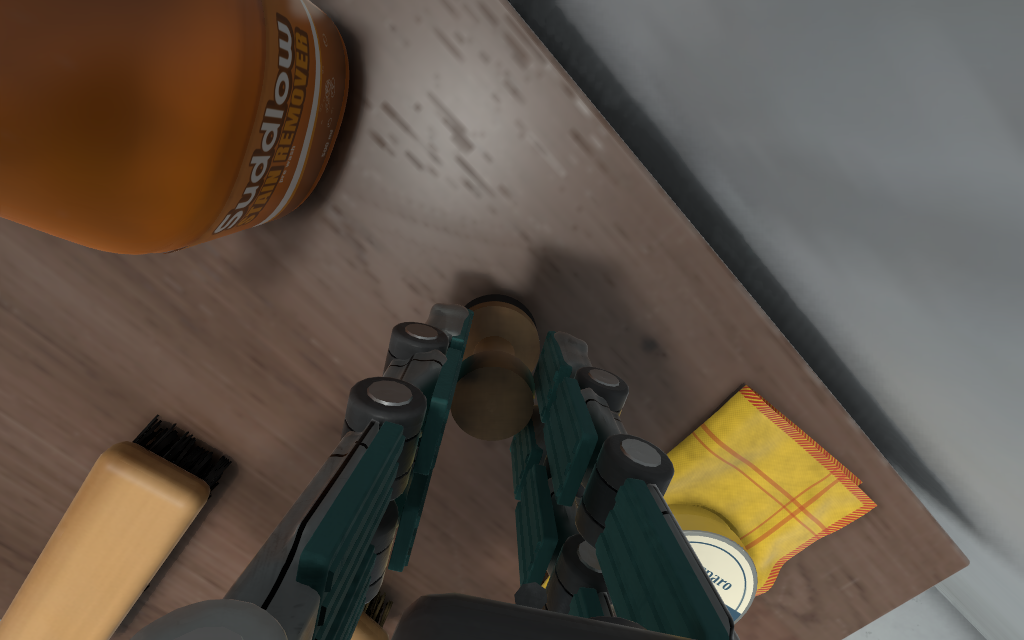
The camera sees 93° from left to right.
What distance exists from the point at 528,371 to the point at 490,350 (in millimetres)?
14

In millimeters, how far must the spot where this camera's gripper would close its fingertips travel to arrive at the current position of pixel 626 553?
69

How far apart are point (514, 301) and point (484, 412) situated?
0.062 meters

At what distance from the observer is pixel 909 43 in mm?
67

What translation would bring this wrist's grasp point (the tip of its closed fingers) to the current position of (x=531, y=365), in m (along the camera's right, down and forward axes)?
(0.014, -0.010, 0.047)

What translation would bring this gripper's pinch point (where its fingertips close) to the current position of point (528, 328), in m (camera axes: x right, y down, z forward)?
(0.013, -0.025, 0.042)

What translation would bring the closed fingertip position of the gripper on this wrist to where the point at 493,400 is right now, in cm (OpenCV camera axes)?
(0.1, -0.4, 0.0)

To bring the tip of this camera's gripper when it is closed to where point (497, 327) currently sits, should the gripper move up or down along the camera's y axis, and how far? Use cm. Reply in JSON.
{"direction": "up", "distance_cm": 2.5}

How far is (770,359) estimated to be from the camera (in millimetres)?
229

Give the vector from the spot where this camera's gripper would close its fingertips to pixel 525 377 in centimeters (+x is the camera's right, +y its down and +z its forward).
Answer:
(1.0, -1.0, 0.3)

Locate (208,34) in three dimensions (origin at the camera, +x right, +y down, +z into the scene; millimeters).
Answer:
(-63, -59, 101)

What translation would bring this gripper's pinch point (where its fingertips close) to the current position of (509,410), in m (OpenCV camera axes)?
(0.005, 0.000, 0.002)

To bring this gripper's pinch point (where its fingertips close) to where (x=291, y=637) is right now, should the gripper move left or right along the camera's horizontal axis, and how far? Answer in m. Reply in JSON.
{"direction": "left", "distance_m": 0.018}

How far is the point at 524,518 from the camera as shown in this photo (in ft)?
0.423

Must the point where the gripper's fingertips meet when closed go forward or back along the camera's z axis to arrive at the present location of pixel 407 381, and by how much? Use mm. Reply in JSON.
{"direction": "back", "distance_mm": 43}

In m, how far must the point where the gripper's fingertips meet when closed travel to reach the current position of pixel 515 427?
0.011

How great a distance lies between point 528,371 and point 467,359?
2.0cm

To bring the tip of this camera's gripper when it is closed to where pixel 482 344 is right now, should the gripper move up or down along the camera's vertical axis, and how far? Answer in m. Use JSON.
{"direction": "up", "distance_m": 0.019}

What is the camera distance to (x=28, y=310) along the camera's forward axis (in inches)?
8.46

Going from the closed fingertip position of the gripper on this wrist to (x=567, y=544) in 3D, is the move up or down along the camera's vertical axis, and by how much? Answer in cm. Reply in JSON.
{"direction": "down", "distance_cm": 2.2}
